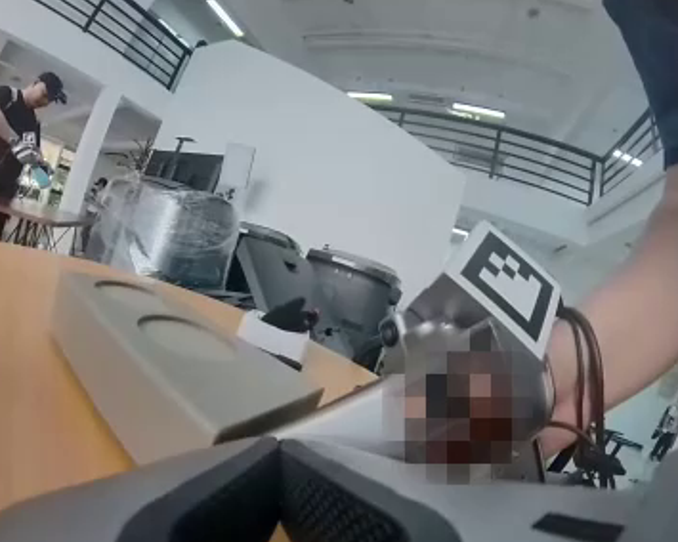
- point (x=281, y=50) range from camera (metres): 5.84
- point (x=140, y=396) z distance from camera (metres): 0.14
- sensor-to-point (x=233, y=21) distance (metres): 4.73
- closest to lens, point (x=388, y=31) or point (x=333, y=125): point (x=333, y=125)
